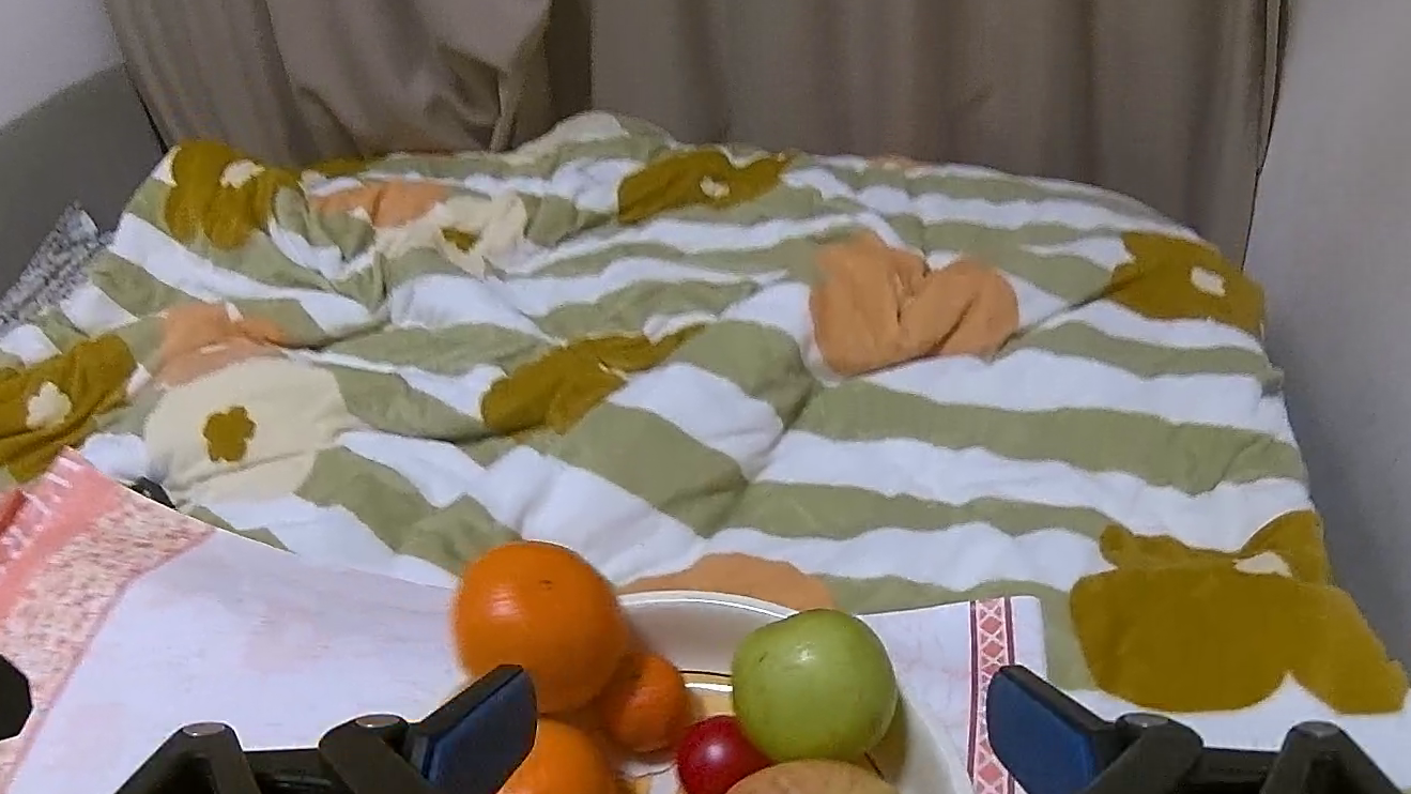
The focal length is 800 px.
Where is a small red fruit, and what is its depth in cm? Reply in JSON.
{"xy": [711, 758], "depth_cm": 25.4}
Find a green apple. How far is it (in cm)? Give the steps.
Pixel: (812, 681)
Edges: (733, 687), (895, 684)
Apparent size = sqrt((895 - 733)^2 + (687 - 684)^2) = 162 px
Physical size ≈ 5.1 cm
Depth = focal length * physical size / apparent size = 800 * 5.1 / 162 = 25.2 cm
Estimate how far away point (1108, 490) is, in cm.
60.8
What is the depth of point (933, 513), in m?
0.607
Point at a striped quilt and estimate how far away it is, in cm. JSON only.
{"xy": [783, 377], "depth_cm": 71.2}
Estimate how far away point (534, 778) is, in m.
0.228
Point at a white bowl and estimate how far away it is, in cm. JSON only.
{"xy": [693, 628], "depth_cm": 29.2}
